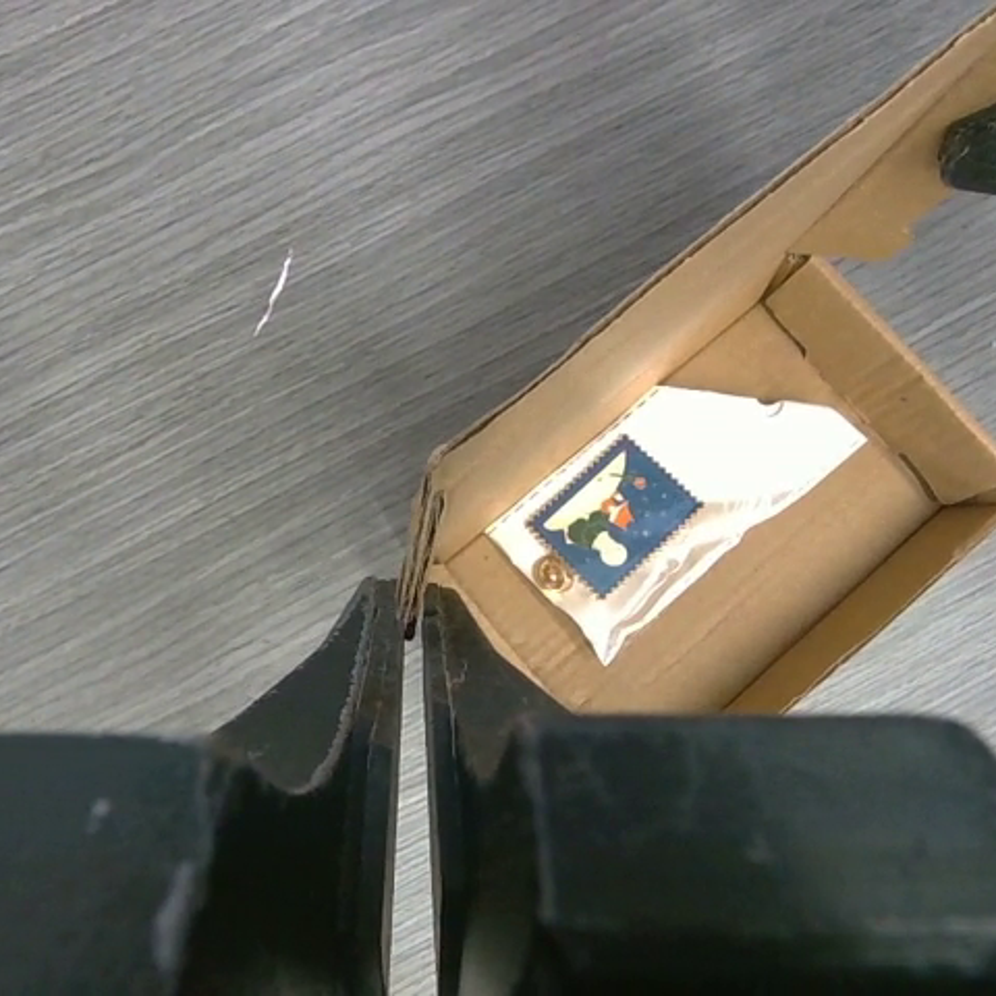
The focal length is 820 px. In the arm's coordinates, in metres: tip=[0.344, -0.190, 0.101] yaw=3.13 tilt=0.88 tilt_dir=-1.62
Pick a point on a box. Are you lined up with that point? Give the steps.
Box: pixel (752, 316)
Going straight down, the gripper lands at: (400, 566)
Gap right in the image ≈ 0.099 m
Gap up in the image ≈ 0.071 m
Image right, in the arm's axes = (cos(yaw), sin(yaw)) = (cos(3.13), sin(3.13)) = (-1.000, 0.012)
Image up, in the arm's axes = (-sin(yaw), cos(yaw)) = (-0.012, -1.000)
Move = gap right · image right + gap up · image up = 0.099 · (-1.000, 0.012) + 0.071 · (-0.012, -1.000) = (-0.100, -0.070) m
Target = tip + move = (0.344, -0.190) + (-0.100, -0.070) = (0.244, -0.260) m
Length of the move = √((-0.100)² + (-0.070)²) = 0.122 m
Lined up (within 0.02 m)? 0.122 ≥ 0.02, so no
